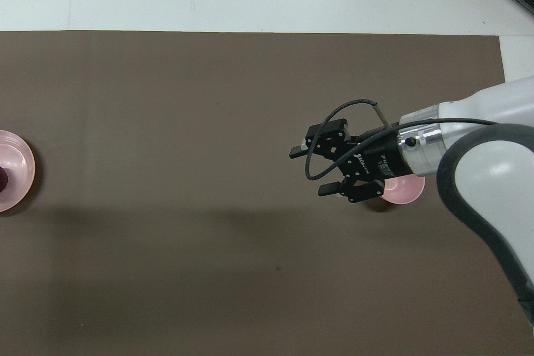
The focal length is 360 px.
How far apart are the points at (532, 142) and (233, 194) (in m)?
0.624
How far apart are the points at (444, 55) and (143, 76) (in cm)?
78.6
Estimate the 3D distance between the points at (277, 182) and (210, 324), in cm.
37.2
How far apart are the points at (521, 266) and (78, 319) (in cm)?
82.8
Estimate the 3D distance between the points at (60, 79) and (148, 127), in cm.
25.7
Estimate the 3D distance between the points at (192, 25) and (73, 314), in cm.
77.2
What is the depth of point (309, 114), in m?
0.899
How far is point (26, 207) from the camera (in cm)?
85.5
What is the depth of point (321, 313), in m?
0.841
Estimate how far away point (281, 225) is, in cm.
86.1
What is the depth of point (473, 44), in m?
0.929
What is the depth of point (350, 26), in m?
0.939
